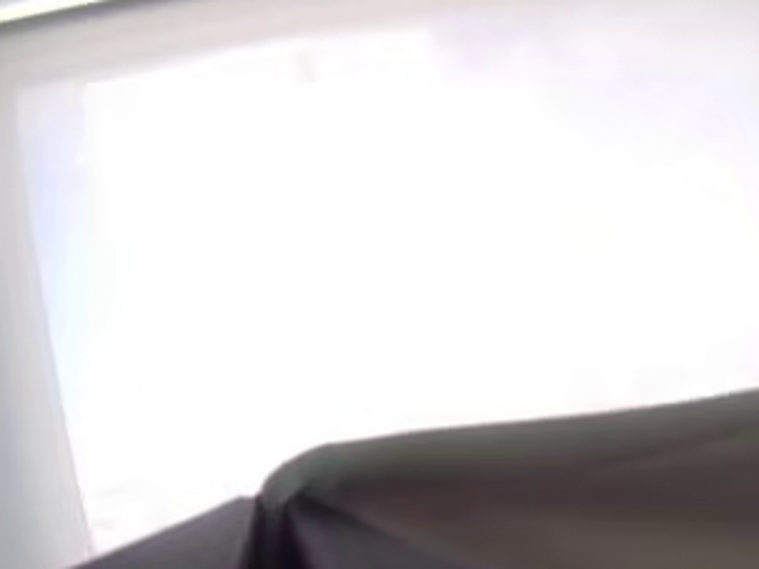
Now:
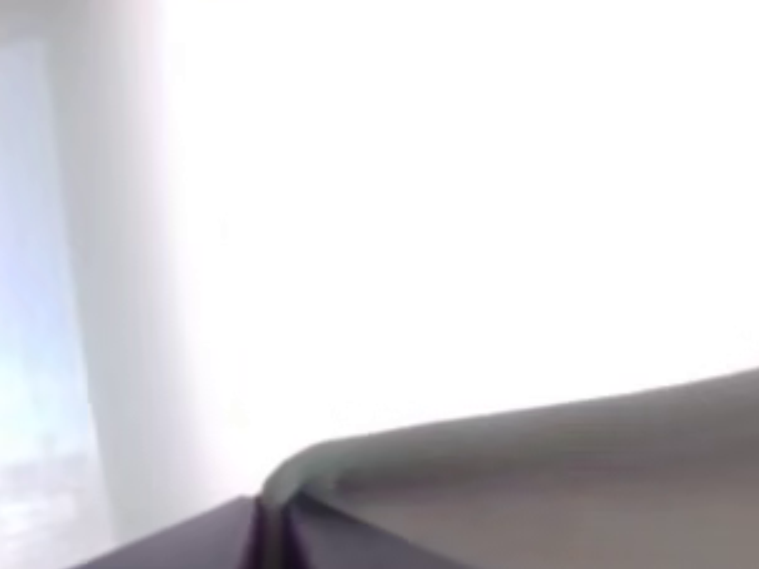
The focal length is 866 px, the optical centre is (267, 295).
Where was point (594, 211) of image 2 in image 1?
[432, 331]
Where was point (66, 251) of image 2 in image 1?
out of view
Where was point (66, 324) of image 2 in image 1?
out of view
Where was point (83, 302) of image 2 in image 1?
out of view
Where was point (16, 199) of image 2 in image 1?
out of view
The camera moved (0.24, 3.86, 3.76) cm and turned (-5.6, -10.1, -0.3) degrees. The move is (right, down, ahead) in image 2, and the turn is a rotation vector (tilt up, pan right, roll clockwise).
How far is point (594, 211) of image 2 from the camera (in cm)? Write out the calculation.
Match in image 1: (432, 331)
Lens distortion: too large to triangulate
Estimated depth ≈ 84.3 cm
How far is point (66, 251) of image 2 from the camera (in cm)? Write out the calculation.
Match in image 1: out of view, so can't triangulate
Estimated depth ≈ 91.4 cm
